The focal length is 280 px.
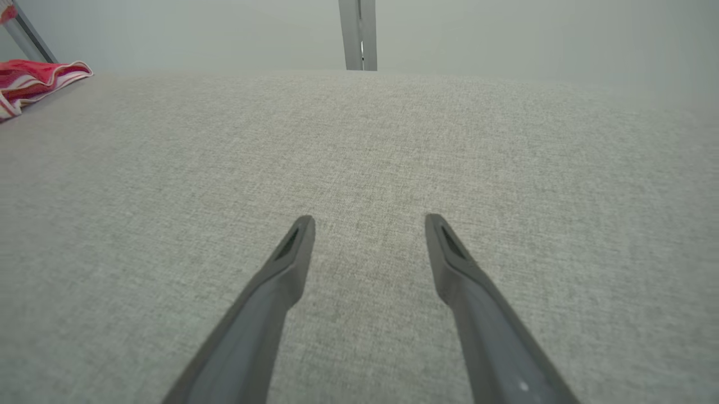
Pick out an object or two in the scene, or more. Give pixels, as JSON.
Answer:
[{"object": "garment", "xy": [33, 79]}]

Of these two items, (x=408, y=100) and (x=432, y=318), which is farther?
(x=408, y=100)

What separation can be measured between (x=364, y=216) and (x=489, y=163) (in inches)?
3.21

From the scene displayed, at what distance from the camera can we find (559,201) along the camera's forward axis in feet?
0.446

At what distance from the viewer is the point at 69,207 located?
163 millimetres

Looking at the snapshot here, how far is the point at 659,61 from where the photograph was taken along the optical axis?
0.469 metres

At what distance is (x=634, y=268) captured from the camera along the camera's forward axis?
0.108 meters

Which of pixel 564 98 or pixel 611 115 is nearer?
pixel 611 115

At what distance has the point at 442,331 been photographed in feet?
0.320

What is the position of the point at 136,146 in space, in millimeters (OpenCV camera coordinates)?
(-168, -42, 205)

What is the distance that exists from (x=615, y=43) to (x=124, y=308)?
29.26 inches

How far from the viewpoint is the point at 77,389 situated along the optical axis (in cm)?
9.5

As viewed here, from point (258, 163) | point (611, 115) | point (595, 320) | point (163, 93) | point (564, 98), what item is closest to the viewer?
point (595, 320)

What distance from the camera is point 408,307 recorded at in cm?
10.4

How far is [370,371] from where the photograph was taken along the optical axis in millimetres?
91

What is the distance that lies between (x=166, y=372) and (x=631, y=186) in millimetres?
229

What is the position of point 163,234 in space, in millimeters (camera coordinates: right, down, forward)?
(-100, 17, 140)

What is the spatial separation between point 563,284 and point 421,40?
1.909ft
